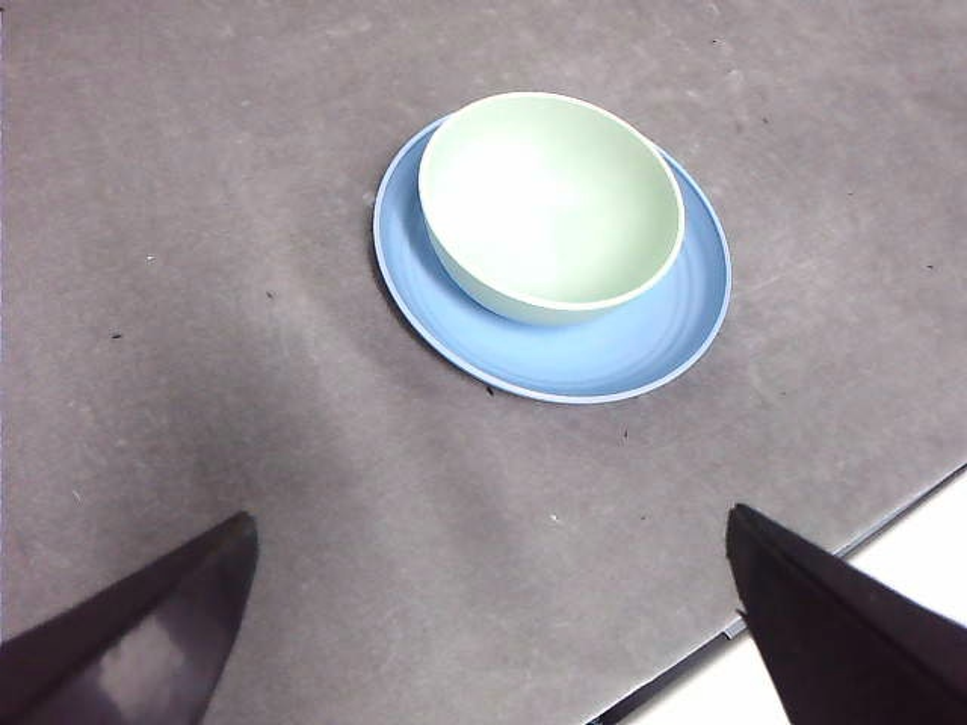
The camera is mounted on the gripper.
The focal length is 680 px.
Relative to where the plate at pixel (635, 340) is in the frame, is the bowl at pixel (552, 206) up or down? Answer: up
The plate at pixel (635, 340) stays still: does the gripper need to go right to line up with it? Answer: yes
which way do i move the gripper sideways to line up with the bowl at pixel (552, 206)? Answer: right
